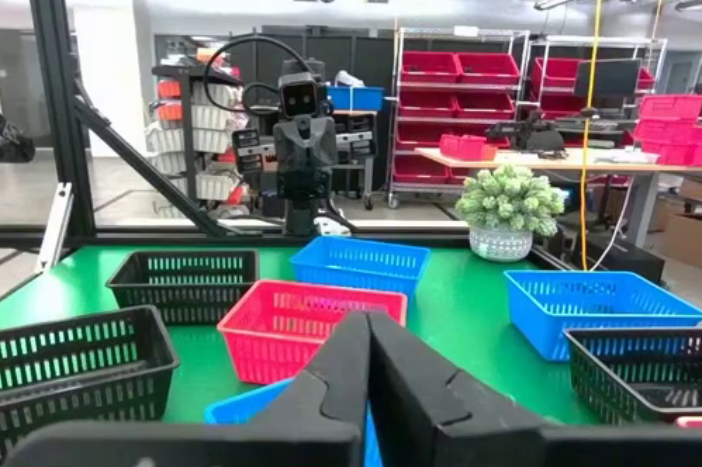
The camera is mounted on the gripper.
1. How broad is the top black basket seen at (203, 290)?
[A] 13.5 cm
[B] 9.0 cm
A
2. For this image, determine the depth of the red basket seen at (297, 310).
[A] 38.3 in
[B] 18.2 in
B
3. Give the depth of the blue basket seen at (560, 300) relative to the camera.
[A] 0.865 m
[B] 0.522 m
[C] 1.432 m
B
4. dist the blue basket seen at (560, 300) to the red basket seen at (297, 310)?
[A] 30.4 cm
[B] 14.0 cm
A
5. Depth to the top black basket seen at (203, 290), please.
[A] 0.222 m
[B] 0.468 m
B
